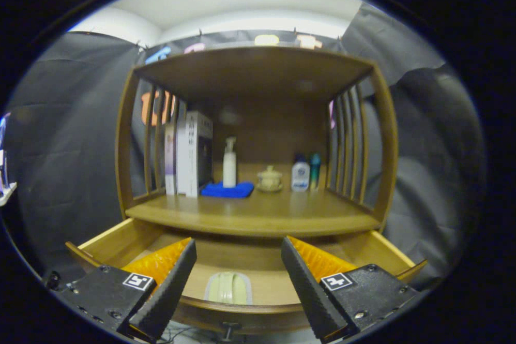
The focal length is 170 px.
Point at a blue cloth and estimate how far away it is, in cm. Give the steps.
Pixel: (213, 190)
Edges: (201, 190), (252, 190)
Apparent size = 252 - 201 = 51 px
Real size ≈ 14.7 cm
Depth = focal length · real size / apparent size = 170 · 14.7 / 51 = 49.0 cm
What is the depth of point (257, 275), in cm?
25.6
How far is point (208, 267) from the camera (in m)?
0.282
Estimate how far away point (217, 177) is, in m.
0.614
